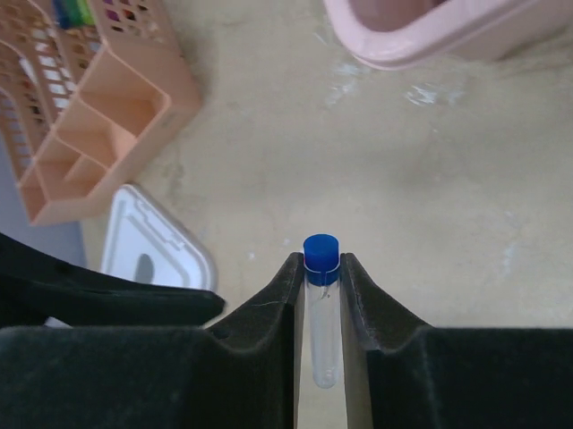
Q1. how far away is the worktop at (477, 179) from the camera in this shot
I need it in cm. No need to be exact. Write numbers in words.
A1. Twenty-seven centimetres.

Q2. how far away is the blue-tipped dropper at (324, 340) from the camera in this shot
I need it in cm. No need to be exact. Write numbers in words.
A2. Seventeen centimetres.

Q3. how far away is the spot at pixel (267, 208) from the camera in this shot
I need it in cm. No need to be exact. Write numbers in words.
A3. Forty-one centimetres.

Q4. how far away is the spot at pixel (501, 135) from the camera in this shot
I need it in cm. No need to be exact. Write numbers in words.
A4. Twenty-five centimetres.

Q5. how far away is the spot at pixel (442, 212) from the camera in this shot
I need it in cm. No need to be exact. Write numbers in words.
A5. Twenty-nine centimetres.

